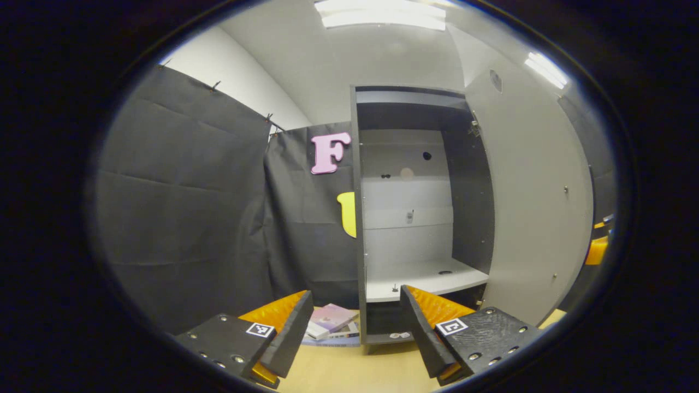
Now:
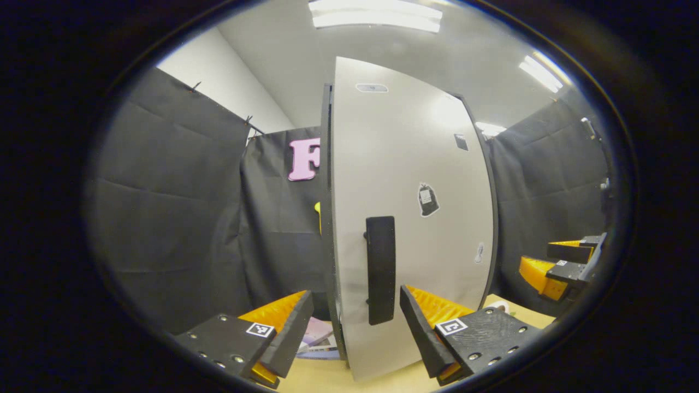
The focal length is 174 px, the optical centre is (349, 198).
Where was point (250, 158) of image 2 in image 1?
[273, 153]
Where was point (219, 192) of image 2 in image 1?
[244, 185]
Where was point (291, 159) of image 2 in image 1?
[313, 153]
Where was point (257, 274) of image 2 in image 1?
[280, 264]
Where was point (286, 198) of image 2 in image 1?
[310, 191]
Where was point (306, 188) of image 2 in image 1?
[329, 180]
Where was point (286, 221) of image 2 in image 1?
[311, 212]
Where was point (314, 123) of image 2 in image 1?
[334, 120]
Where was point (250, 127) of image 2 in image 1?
[271, 124]
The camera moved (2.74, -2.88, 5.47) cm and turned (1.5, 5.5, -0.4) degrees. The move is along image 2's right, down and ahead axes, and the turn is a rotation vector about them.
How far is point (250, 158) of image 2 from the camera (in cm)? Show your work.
In image 1: (273, 153)
Lens distortion: too large to triangulate
Depth ≈ 106.2 cm
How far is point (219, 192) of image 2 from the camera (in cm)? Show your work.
In image 1: (244, 185)
Lens distortion: too large to triangulate
Depth ≈ 80.6 cm
